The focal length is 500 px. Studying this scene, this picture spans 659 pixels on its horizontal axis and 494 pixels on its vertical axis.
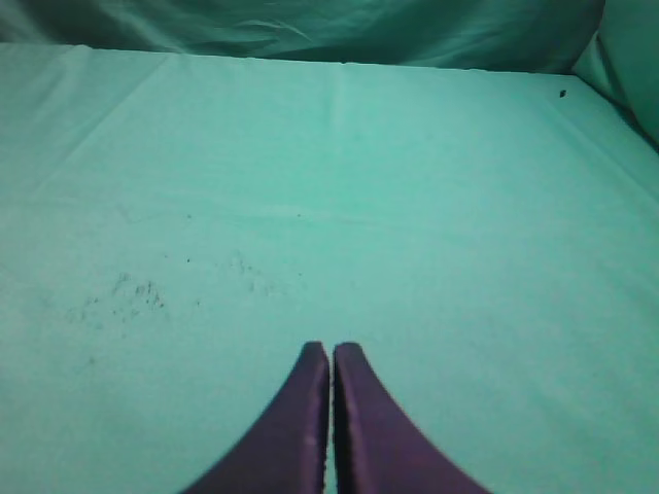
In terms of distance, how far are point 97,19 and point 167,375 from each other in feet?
2.048

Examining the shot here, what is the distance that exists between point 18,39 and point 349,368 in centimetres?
83.4

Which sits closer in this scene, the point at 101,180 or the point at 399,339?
the point at 399,339

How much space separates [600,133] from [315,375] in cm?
53.5

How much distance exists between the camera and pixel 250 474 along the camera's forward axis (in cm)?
6.6

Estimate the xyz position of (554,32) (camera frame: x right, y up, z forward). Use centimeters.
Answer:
(29.1, 25.6, 66.5)

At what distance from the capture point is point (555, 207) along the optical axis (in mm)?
418

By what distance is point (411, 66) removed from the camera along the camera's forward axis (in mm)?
675

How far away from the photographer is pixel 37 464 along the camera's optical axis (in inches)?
9.38

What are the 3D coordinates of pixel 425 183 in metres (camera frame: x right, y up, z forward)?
(0.083, 0.039, 0.444)

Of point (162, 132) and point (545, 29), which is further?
point (545, 29)

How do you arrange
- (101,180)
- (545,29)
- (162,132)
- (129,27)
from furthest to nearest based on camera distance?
(129,27) > (545,29) > (162,132) > (101,180)

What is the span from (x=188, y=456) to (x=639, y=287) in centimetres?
30.1

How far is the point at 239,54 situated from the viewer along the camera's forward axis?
0.724 metres

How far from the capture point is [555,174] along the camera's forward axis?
0.461 metres

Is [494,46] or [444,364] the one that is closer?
[444,364]

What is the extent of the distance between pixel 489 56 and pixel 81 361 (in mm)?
620

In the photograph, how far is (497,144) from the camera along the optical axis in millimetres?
506

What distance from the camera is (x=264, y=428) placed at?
79 millimetres

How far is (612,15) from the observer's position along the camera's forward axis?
2.006 ft

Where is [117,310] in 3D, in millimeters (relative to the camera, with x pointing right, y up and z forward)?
(-133, -51, 317)

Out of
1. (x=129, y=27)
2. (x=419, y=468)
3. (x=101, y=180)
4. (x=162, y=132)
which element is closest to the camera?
(x=419, y=468)

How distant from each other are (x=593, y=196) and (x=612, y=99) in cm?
23.2
